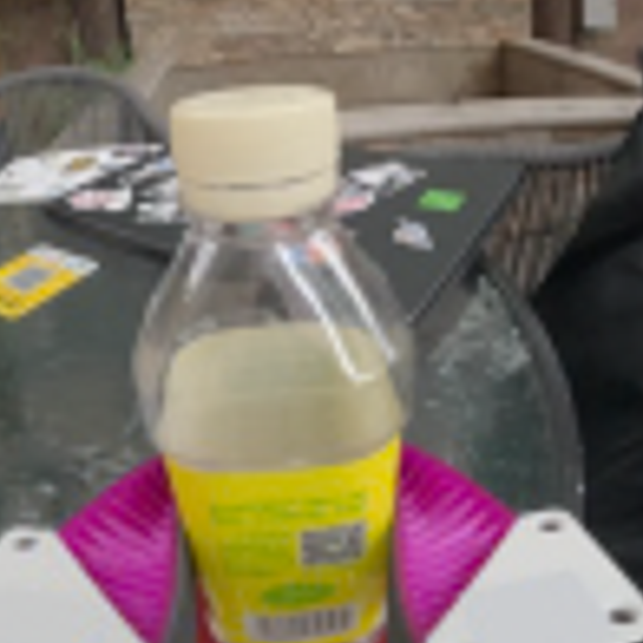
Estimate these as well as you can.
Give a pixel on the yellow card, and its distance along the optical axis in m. (29, 285), 0.404 m
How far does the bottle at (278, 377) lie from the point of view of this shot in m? Depth: 0.098 m.
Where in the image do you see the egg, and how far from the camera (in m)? I don't see the egg anywhere in the frame.
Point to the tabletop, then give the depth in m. (62, 410), 0.292 m
